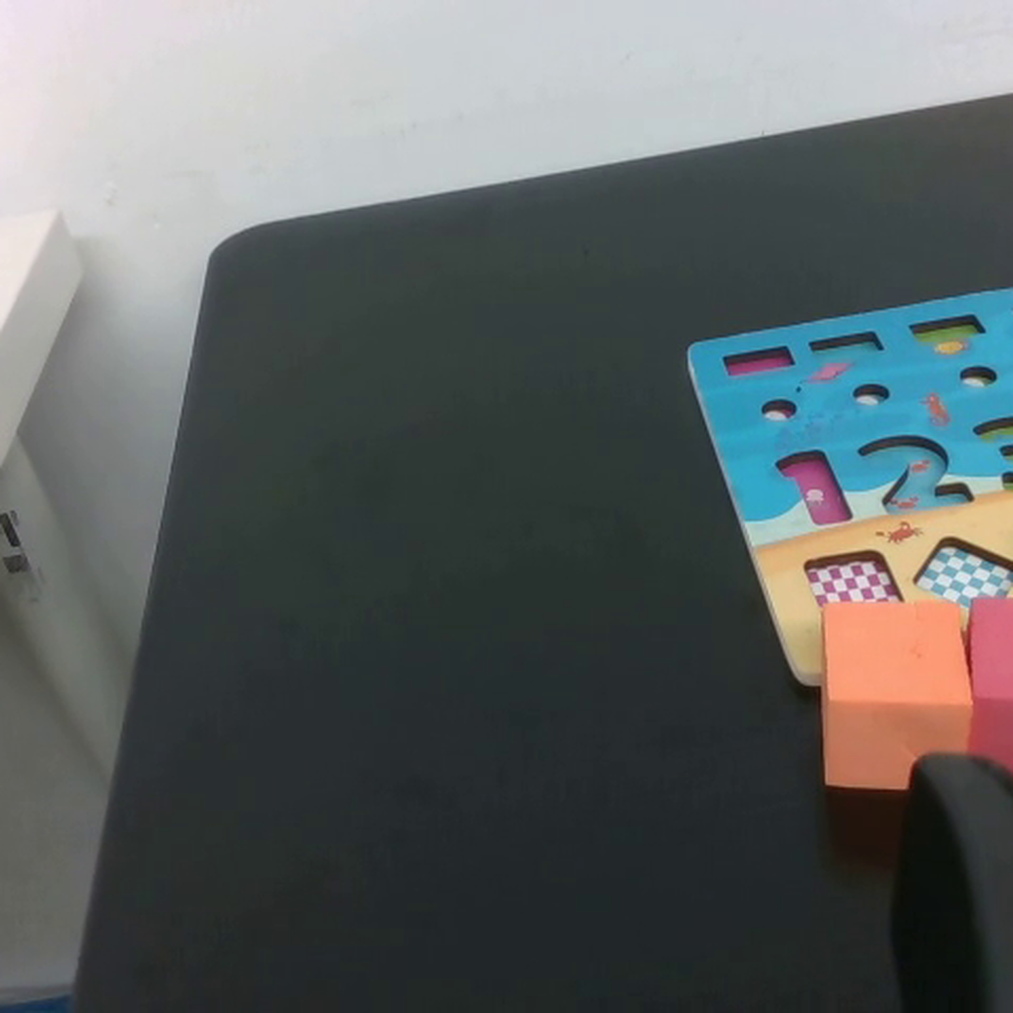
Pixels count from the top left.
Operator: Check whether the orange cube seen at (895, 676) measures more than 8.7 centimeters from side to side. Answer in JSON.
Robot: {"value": false}
